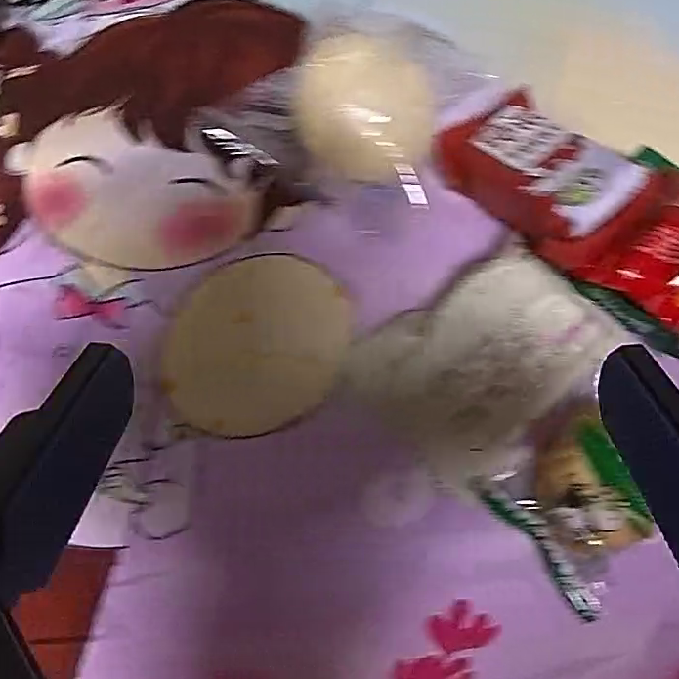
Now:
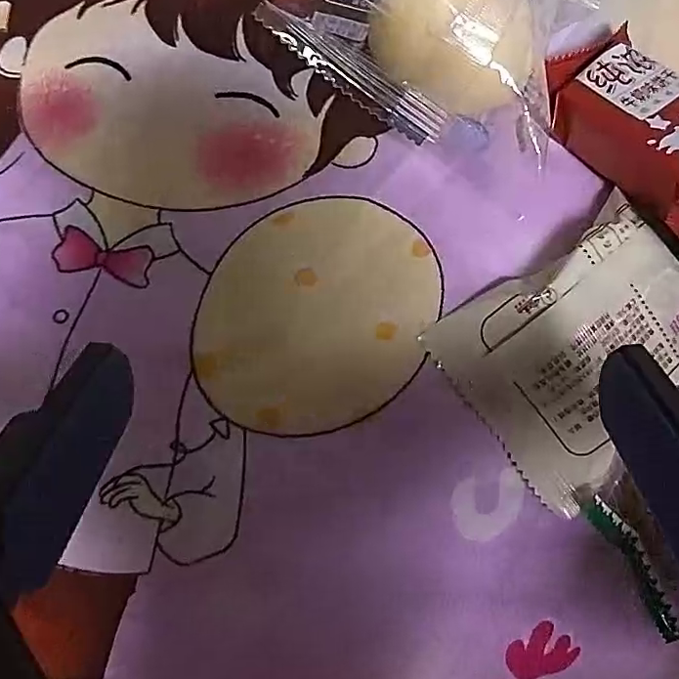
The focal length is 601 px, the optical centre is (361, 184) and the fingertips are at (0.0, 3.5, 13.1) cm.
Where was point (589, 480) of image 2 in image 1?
[486, 473]
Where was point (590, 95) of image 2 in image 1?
[479, 153]
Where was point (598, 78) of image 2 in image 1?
[488, 138]
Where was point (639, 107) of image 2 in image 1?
[521, 159]
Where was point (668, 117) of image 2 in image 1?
[545, 164]
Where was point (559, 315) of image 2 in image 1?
[451, 336]
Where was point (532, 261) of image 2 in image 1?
[435, 294]
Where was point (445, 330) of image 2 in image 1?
[358, 353]
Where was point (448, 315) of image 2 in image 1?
[361, 341]
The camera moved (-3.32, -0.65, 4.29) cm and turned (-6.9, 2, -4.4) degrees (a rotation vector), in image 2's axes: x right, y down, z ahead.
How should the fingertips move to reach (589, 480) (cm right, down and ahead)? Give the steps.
In image 1: (486, 473)
Lens distortion: too large to triangulate
Depth by eye ≈ 13.6 cm
Right of the camera ≈ 6.0 cm
Down from the camera ≈ 7.8 cm
Offset = (right, down, depth) − fingertips = (6.0, 7.8, 13.6) − (0.0, 3.5, 13.1) = (6.0, 4.3, 0.5) cm
Between the fingers? no
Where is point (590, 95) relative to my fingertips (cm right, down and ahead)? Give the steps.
In image 1: (479, 153)
Lens distortion: too large to triangulate
Depth by eye ≈ 17.7 cm
Right of the camera ≈ 7.2 cm
Down from the camera ≈ -2.8 cm
Offset = (right, down, depth) − fingertips = (7.2, -2.8, 17.7) − (0.0, 3.5, 13.1) = (7.2, -6.3, 4.6) cm
Between the fingers? no
